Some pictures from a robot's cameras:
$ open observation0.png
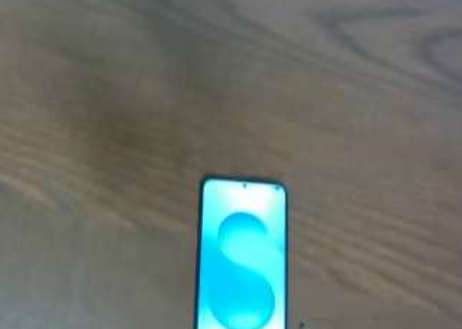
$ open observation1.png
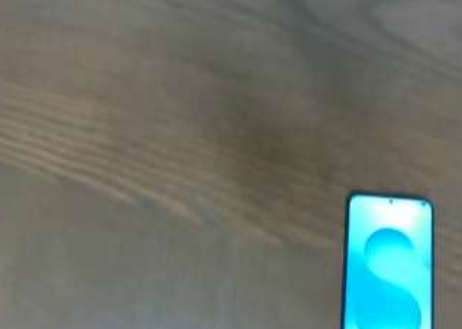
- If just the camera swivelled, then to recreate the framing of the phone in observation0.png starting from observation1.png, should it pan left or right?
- right
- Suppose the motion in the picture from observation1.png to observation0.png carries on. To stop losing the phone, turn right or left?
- left
